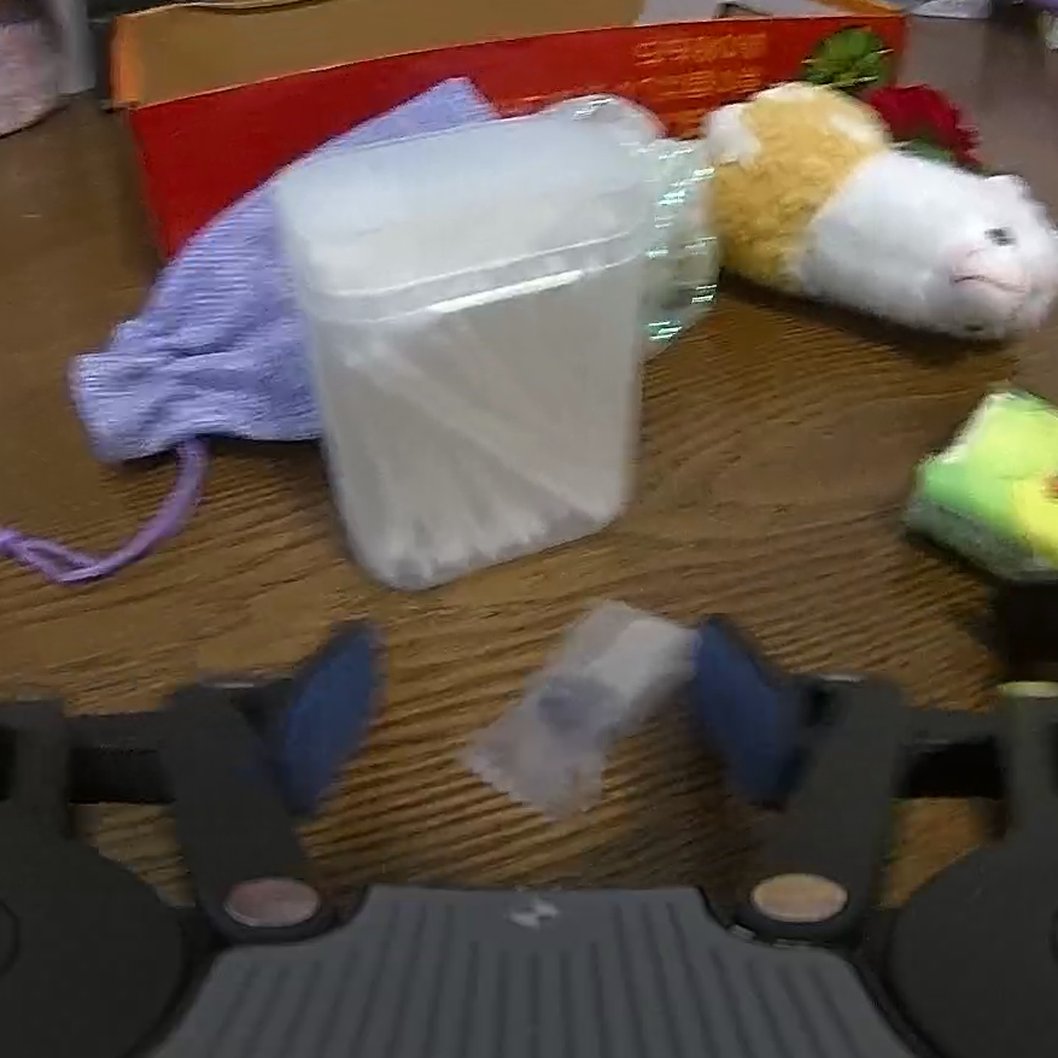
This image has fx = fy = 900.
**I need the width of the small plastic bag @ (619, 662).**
2.0 cm

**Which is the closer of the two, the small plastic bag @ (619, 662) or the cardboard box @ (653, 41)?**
the small plastic bag

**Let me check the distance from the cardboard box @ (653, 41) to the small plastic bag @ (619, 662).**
23.5 cm

